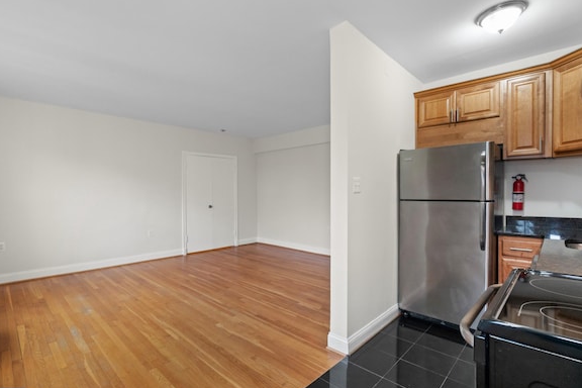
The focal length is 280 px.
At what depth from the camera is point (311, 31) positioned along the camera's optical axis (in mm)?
2207

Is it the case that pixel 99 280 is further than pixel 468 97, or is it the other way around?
pixel 99 280

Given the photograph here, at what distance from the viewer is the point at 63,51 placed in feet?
7.81

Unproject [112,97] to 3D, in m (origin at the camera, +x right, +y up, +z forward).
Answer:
(-2.37, 1.28, 3.57)

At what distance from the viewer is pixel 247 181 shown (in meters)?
6.39

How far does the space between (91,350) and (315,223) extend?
13.3ft

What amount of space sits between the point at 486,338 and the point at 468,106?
8.30 ft

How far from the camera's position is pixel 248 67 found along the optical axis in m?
2.81

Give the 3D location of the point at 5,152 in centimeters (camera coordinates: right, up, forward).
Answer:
(-376, 55, 348)

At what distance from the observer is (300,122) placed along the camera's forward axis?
510cm

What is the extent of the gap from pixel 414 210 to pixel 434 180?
0.33 metres

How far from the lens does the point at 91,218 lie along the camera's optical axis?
4.16m

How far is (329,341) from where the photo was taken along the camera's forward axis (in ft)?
7.09

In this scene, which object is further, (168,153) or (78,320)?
(168,153)

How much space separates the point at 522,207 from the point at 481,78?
129 cm

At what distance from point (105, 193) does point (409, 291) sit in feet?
14.8

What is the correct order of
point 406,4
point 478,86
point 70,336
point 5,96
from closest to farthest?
point 406,4 < point 70,336 < point 478,86 < point 5,96

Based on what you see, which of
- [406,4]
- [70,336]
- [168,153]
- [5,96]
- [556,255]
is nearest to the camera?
[556,255]

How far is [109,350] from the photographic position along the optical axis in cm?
206

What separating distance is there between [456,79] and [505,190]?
1254mm

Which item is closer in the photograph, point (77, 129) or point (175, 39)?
point (175, 39)

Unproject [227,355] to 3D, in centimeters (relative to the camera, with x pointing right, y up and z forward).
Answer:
(-47, -120, 204)

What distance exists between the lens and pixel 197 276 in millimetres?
3931
